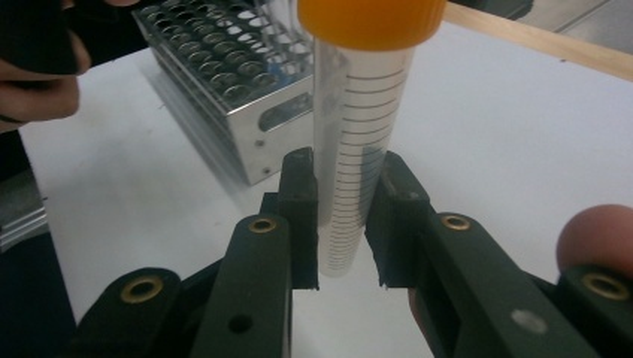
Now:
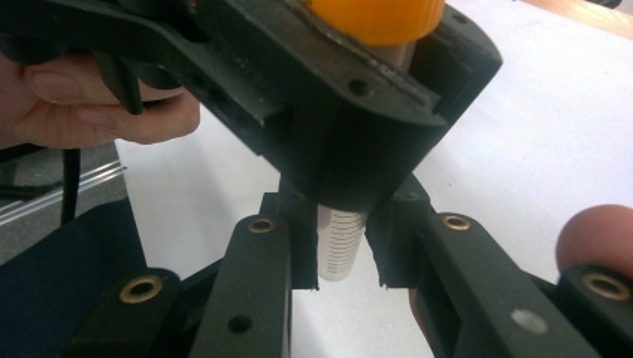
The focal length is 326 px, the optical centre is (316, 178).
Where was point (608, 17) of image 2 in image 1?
[494, 24]
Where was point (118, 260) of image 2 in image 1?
[42, 291]
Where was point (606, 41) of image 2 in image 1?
[489, 44]
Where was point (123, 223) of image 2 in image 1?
[48, 254]
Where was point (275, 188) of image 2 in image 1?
[196, 201]
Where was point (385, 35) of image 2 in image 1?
moved
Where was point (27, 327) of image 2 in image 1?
out of view
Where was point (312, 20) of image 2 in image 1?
moved
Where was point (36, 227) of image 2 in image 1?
out of view
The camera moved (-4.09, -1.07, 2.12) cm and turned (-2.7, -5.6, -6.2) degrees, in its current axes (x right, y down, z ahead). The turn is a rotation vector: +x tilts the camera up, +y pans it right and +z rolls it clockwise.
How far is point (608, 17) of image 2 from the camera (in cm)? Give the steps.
Match in image 1: (494, 24)
Lens distortion: small
Without the rotation = (494, 24) rotated by (2.7, 5.6, 6.2) degrees = (561, 18)
Shift in x = 561 - 608 = -47 px
Pixels from centre = 561 - 316 = 245 px
Depth = (focal length * move right - pixels from centre * move ahead) / shift = (326 * (-4.09) - 245 * 2.12) / (-47) = (-1333.34 - 519.4) / (-47) = -1852.74 / (-47) = 39.4 cm
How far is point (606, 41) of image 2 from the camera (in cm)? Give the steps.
Match in image 1: (489, 44)
Lens distortion: small
Without the rotation = (489, 44) rotated by (2.7, 5.6, 6.2) degrees = (552, 40)
Shift in x = 552 - 606 = -54 px
Pixels from centre = 552 - 316 = 236 px
Depth = (focal length * move right - pixels from centre * move ahead) / shift = (326 * (-4.09) - 236 * 2.12) / (-54) = (-1333.34 - 500.32) / (-54) = -1833.66 / (-54) = 34.0 cm
